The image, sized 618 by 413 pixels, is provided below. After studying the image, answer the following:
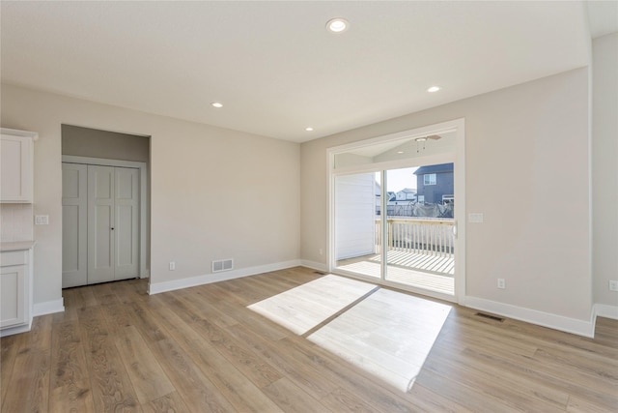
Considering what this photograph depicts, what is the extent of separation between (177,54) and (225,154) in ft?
8.32

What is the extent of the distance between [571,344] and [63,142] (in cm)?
721

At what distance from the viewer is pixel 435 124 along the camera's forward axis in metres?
3.95

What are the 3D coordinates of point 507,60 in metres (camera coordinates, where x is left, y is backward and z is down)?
(-1.96, -2.71, -1.44)

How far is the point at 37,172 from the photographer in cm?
342

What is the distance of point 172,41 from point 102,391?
9.23 feet

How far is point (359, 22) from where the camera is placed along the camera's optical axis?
2.13m

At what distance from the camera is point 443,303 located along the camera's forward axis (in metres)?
3.73

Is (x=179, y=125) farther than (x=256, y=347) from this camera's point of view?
Yes

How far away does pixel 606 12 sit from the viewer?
9.51 ft

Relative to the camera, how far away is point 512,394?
1944mm

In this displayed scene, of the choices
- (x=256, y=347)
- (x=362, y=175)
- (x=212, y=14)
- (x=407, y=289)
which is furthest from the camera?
(x=362, y=175)

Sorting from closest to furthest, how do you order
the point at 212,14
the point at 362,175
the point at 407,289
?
the point at 212,14, the point at 407,289, the point at 362,175

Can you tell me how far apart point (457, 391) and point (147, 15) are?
11.7 feet

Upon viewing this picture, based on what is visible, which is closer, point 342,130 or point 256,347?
point 256,347

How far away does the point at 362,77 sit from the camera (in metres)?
3.06

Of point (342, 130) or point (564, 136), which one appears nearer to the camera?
point (564, 136)

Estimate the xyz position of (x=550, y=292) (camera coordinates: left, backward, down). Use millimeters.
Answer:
(-2663, -3020, 946)

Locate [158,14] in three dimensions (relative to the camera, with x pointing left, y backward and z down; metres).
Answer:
(1.12, -2.05, -1.43)

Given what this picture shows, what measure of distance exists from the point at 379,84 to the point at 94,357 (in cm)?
398

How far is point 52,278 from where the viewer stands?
11.5ft

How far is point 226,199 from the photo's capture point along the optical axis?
16.7 ft

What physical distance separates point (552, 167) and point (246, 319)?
3.86 meters
